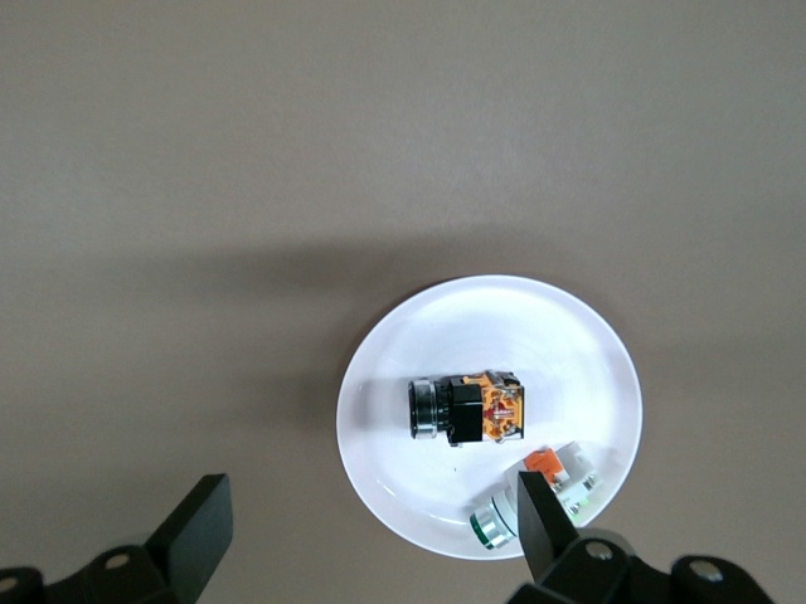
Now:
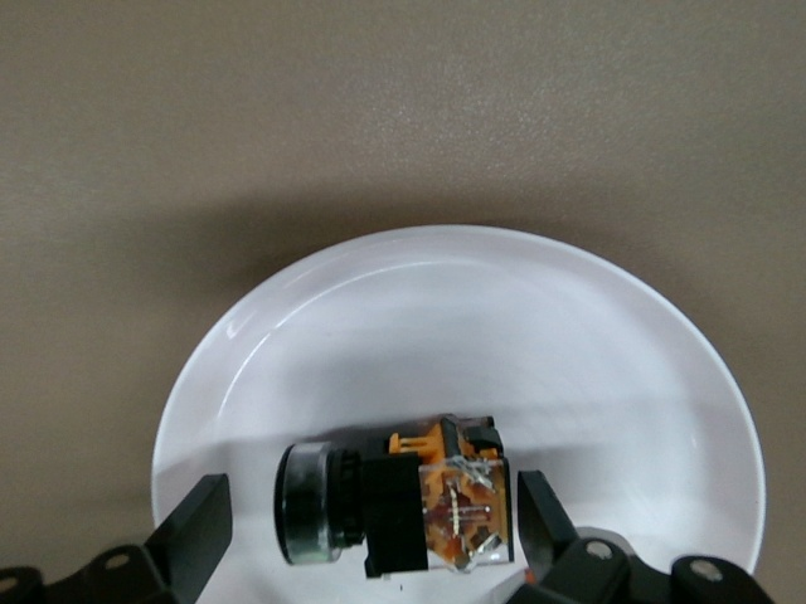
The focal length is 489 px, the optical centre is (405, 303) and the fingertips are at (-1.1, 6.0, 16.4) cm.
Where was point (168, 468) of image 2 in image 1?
[347, 390]
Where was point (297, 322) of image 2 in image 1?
[415, 319]
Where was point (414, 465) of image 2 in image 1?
[479, 389]
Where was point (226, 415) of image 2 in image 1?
[376, 365]
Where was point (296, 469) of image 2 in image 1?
[421, 391]
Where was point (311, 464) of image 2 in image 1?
[427, 389]
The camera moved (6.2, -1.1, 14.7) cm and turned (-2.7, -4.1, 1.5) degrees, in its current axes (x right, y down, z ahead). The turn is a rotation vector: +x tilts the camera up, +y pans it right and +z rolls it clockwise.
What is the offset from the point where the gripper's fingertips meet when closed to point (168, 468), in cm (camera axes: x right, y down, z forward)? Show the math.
In image 1: (347, 390)
Lens distortion: small
Without the rotation = (347, 390) rotated by (2.7, 4.1, -1.5) degrees = (385, 367)
Shift in x = 385 - 168 = 217 px
Pixels from centre = 385 - 405 = -20 px
Depth = (focal length * move right - pixels from centre * move ahead) / shift = (489 * 6.2 - (-20) * 14.7) / 217 = (3031.8 - (-294)) / 217 = 3325.8 / 217 = 15.3 cm
Right of the camera = (x - centre x) * depth / focal length = (168 - 405) * 15.3 / 489 = -7.4 cm
Down from the camera = (y - centre y) * depth / focal length = (468 - 303) * 15.3 / 489 = 5.2 cm
From the fingertips = (right, down, depth) - fingertips = (-7.4, 5.2, 15.3) - (-1.1, 6.0, 16.4) = (-6.3, -0.8, -1.1) cm
If I closed now, would that point be between the fingertips? no
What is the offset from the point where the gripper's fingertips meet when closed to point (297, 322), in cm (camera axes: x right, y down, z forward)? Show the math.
In image 1: (415, 319)
Lens distortion: small
Without the rotation = (415, 319) rotated by (2.7, 4.1, -1.5) degrees = (450, 295)
Shift in x = 450 - 297 = 153 px
Pixels from centre = 450 - 405 = 45 px
Depth = (focal length * move right - pixels from centre * move ahead) / shift = (489 * 6.2 - 45 * 14.7) / 153 = (3031.8 - 661.5) / 153 = 2370.3 / 153 = 15.5 cm
Right of the camera = (x - centre x) * depth / focal length = (297 - 405) * 15.5 / 489 = -3.4 cm
Down from the camera = (y - centre y) * depth / focal length = (322 - 303) * 15.5 / 489 = 0.6 cm
From the fingertips = (right, down, depth) - fingertips = (-3.4, 0.6, 15.5) - (-1.1, 6.0, 16.4) = (-2.3, -5.4, -0.9) cm
If I closed now, would that point be between the fingertips? no
